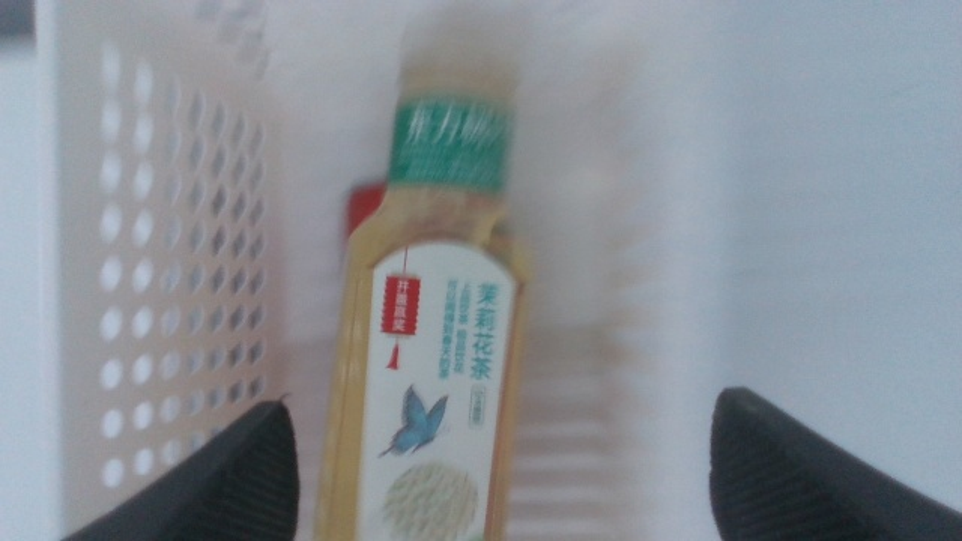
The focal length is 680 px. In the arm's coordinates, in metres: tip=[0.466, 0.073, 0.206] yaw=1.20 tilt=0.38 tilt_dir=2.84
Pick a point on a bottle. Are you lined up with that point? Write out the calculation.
Bottle: pixel (415, 471)
Where the gripper would land: (505, 373)
Error right in the picture ≈ -0.030 m
Error up in the picture ≈ -0.031 m
Picture right, in the arm's axes = (cos(yaw), sin(yaw)) = (cos(1.20), sin(1.20)) = (0.362, 0.932)
Picture up, in the arm's axes = (-sin(yaw), cos(yaw)) = (-0.932, 0.362)
Move = error right · picture right + error up · picture up = -0.030 · (0.362, 0.932) + (-0.031) · (-0.932, 0.362) = (0.018, -0.039) m
New position = tip + move = (0.466, 0.073) + (0.018, -0.039) = (0.484, 0.034) m
Distance to move = √(0.018² + (-0.039)²) = 0.043 m
Lined up (within 0.02 m)? 0.043 ≥ 0.02, so no
